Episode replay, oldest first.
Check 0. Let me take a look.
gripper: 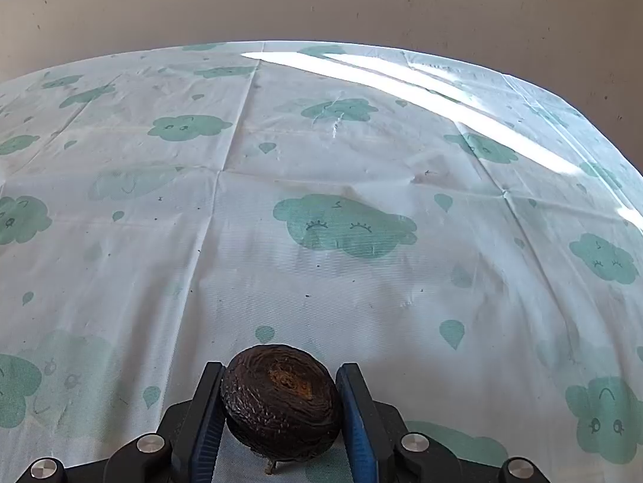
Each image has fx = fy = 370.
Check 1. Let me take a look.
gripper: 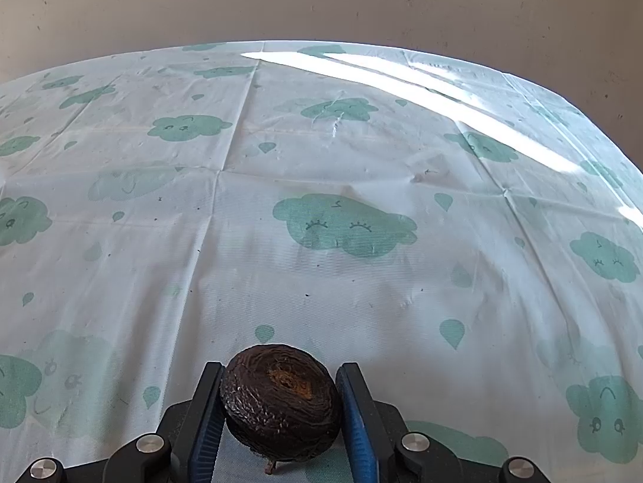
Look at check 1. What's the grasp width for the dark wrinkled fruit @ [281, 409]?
The dark wrinkled fruit @ [281, 409]: about 1.3 inches.
